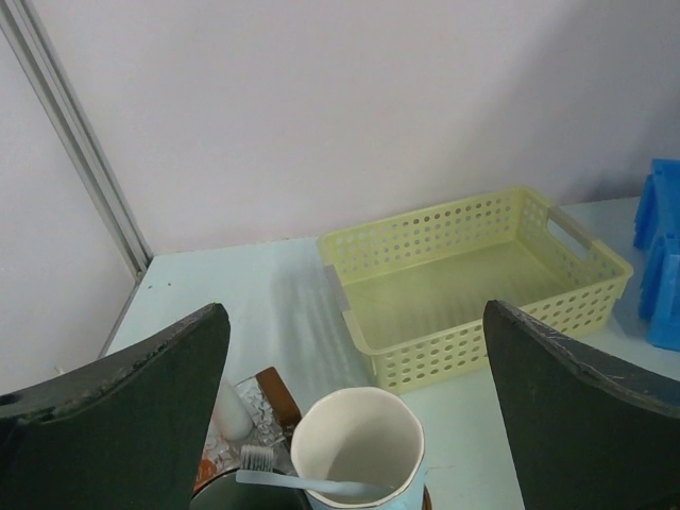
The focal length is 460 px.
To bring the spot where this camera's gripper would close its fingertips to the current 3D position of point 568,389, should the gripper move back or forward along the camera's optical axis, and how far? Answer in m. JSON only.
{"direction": "back", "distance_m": 0.063}

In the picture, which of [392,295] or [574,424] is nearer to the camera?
[574,424]

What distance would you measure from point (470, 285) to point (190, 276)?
403 mm

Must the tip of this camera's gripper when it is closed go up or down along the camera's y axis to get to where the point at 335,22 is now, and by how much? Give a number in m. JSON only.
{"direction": "up", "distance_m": 0.308}

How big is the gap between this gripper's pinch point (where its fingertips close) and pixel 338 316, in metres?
0.432

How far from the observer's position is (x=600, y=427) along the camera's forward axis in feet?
0.245

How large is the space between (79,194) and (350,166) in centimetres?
38.2

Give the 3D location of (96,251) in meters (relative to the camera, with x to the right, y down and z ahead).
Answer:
(-0.352, -0.005, 0.672)

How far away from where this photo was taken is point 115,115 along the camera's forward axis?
2.076 feet

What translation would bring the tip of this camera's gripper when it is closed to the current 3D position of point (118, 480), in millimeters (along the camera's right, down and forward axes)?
(-45, 22, -66)

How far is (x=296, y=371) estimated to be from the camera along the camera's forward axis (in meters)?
0.516

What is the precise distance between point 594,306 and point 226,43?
53.1 centimetres

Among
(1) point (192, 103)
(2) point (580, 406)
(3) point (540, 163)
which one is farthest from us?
(3) point (540, 163)

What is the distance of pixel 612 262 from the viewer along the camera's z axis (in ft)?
1.531

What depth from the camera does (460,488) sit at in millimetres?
386

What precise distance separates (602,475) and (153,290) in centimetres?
67.6

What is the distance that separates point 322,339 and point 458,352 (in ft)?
0.561

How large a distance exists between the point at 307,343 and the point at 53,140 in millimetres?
427

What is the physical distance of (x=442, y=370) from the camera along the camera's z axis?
459 millimetres

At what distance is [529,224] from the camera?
604mm

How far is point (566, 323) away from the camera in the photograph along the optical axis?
465 millimetres

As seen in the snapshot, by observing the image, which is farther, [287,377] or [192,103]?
[192,103]

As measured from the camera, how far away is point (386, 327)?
54.4 centimetres

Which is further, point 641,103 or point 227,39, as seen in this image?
point 641,103

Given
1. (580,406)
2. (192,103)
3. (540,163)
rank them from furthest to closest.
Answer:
(540,163) > (192,103) > (580,406)

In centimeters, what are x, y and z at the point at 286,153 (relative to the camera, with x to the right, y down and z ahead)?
(-7.7, -14.6, 66.5)

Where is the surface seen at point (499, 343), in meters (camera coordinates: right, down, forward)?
(0.046, 0.025, 0.129)
